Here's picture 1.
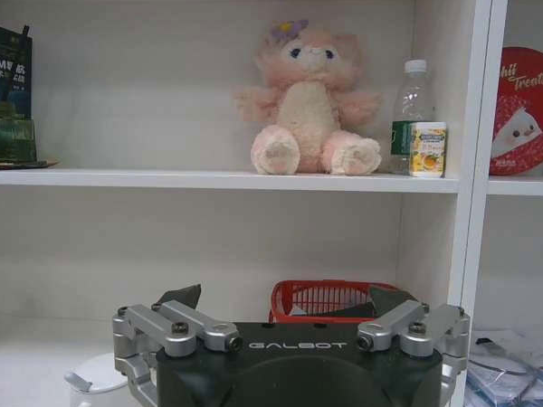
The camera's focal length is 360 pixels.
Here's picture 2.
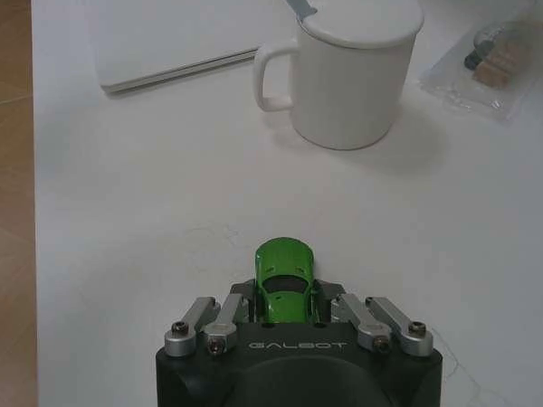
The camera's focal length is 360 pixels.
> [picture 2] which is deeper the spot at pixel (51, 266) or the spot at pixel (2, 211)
Probably the spot at pixel (2, 211).
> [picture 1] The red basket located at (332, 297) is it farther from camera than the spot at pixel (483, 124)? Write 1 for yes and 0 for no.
1
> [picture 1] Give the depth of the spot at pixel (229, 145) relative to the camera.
Roughly 71.8 centimetres.
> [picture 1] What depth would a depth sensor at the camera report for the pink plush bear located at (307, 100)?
Somewhere near 58.4 centimetres.
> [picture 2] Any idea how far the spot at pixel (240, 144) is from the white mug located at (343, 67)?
It's about 10.7 centimetres.
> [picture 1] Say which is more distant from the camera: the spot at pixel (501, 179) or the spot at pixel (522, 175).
It's the spot at pixel (522, 175).
